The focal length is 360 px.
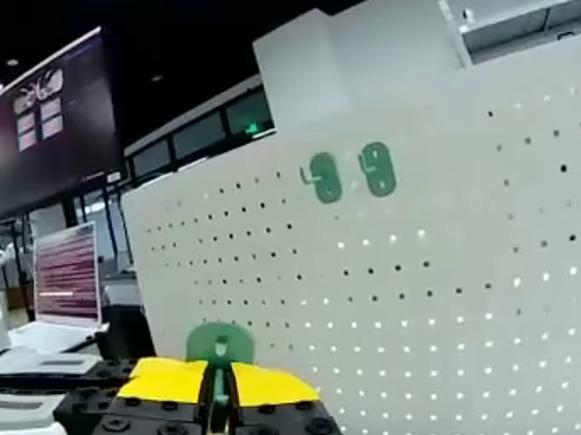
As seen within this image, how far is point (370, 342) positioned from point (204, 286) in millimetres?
216

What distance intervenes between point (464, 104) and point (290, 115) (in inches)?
110.14

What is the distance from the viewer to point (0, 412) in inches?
3.23

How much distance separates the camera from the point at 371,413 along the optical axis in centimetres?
32.6

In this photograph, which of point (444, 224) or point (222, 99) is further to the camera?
point (222, 99)

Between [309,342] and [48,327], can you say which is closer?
[309,342]

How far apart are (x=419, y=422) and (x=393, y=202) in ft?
0.715

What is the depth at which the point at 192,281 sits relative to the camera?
1.447 feet

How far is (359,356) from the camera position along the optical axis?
328 mm

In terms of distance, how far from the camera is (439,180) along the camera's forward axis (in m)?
0.269

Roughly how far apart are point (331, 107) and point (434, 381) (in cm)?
265.5

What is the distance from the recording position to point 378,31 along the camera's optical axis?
2613 mm

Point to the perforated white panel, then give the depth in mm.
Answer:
(463, 271), 268 mm

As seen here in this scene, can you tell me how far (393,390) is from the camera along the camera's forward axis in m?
0.311

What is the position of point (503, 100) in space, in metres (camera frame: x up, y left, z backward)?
(0.083, -0.168, -0.229)

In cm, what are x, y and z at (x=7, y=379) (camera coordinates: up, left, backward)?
(-7.8, 12.1, -11.2)

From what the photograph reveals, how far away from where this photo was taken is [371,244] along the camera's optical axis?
30.8 centimetres

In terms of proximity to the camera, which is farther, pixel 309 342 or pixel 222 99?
pixel 222 99
